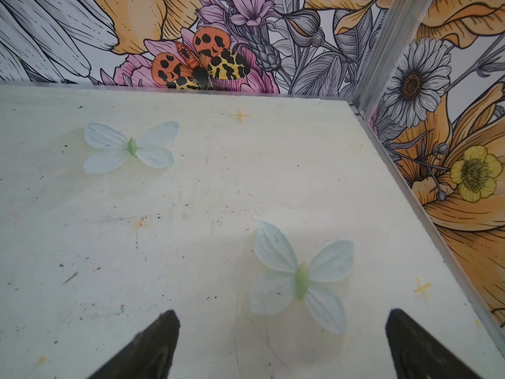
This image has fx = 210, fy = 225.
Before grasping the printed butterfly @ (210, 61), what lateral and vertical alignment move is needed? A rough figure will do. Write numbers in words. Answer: left one hundred twelve millimetres, up one hundred nineteen millimetres
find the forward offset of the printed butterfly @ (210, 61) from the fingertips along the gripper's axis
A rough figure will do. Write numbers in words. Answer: three hundred thirty-five millimetres
